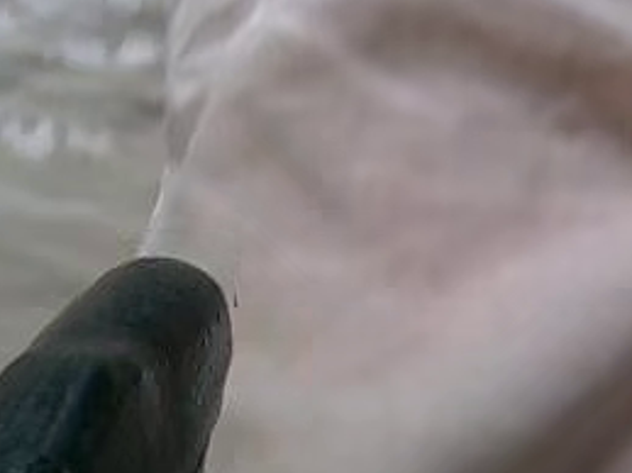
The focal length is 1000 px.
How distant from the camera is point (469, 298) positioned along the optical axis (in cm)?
21.4

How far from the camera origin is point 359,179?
0.229 m

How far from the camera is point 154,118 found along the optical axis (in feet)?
1.078

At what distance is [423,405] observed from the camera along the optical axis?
19.6cm

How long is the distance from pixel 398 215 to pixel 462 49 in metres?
0.044

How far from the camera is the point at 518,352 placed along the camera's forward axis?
0.206 meters

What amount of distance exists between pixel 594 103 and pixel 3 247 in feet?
0.580

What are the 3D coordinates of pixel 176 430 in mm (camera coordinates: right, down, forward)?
(-12, 17, 90)

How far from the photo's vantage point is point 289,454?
0.182m

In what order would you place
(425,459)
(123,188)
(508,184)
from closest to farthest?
(425,459) < (508,184) < (123,188)

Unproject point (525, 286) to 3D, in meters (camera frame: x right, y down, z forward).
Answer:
(0.046, 0.011, 0.214)

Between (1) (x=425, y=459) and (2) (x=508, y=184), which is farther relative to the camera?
(2) (x=508, y=184)

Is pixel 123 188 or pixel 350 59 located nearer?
pixel 350 59

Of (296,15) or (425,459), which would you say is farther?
(296,15)

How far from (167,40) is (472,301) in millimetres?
169

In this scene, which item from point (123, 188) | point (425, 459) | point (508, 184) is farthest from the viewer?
point (123, 188)

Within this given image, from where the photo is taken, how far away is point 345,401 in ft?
0.635

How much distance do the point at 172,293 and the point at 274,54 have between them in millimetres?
152

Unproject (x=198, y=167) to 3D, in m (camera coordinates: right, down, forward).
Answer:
(-0.026, -0.016, 0.236)

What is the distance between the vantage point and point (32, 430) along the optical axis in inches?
2.78

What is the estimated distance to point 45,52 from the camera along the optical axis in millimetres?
329

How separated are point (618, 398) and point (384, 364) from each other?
0.166 ft

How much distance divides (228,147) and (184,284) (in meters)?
0.135
